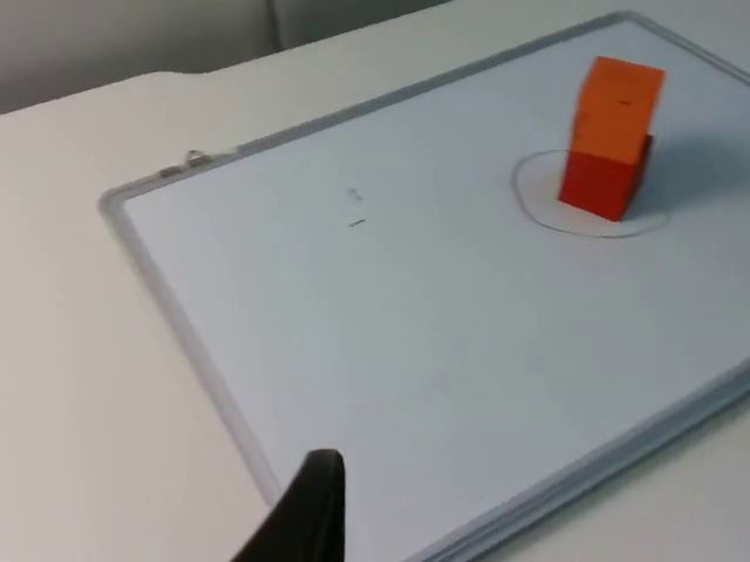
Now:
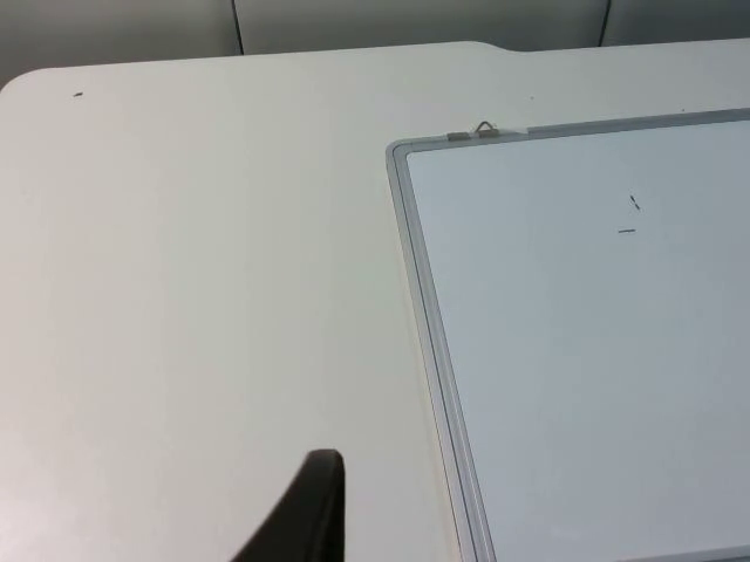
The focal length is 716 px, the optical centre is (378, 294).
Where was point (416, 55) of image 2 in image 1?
[101, 98]
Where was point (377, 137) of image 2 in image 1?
[84, 192]
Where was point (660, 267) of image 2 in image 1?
[393, 247]
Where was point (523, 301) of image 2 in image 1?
[281, 317]
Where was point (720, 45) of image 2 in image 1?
[387, 28]
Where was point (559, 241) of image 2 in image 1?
[299, 249]
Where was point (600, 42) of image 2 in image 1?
[283, 47]
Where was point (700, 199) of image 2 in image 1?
[409, 175]
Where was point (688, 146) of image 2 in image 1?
[386, 129]
